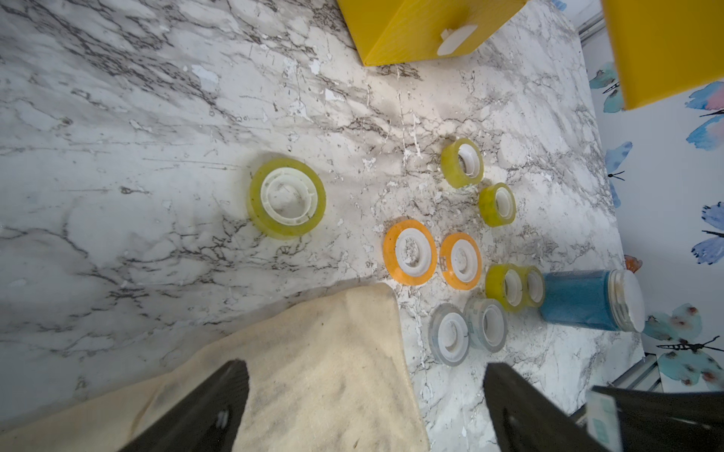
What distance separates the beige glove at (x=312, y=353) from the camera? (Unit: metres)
Close to 0.163 metres.
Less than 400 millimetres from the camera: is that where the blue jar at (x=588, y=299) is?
Yes.
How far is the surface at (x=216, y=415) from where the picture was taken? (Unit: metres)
It's about 0.081 metres away.
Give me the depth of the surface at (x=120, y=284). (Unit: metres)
Estimated at 0.128 metres.
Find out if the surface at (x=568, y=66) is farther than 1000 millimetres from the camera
No.
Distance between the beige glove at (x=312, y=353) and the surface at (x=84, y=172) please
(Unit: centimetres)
Roughly 15.3 centimetres in a straight line.
